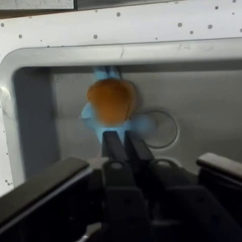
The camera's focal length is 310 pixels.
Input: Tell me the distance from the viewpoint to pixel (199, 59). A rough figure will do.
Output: 225mm
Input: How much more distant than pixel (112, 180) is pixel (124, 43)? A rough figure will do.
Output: 119mm
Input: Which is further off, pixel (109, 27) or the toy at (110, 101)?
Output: the toy at (110, 101)
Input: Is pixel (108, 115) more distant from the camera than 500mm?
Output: no
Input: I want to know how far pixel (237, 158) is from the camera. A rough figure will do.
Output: 298mm
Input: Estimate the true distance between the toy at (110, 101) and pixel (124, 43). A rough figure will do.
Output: 62mm
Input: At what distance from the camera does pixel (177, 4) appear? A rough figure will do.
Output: 216mm
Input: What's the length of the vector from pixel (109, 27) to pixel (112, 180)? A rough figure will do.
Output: 148mm
